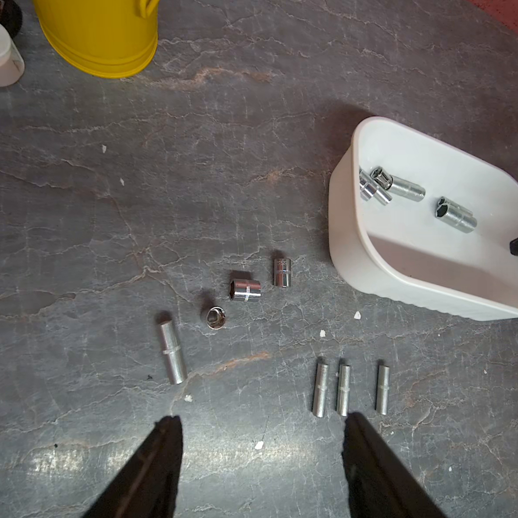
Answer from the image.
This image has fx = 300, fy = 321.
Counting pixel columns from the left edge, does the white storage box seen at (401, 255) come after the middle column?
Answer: yes
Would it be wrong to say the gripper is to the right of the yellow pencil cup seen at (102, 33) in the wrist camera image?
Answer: no
